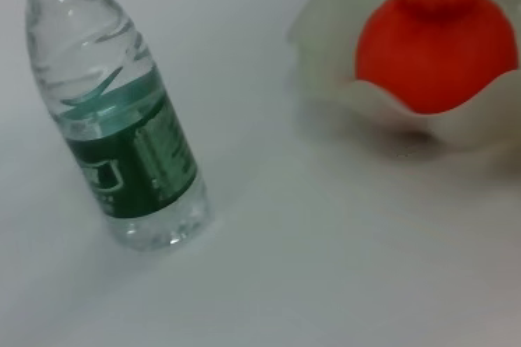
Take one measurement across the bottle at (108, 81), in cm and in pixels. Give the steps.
Physical size ≈ 5.8 cm
Edges: (49, 111), (153, 59)
Size in the image = sqrt((153 - 49)^2 + (111 - 59)^2) = 116 px
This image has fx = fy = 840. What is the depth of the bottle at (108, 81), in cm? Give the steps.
Depth = focal length * physical size / size in the image = 840 * 5.8 / 116 = 42.0 cm
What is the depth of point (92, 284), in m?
0.463
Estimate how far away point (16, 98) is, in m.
0.688
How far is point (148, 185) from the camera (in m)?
0.436
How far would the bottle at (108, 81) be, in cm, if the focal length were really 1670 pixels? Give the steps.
Depth = focal length * physical size / size in the image = 1670 * 5.8 / 116 = 83.5 cm
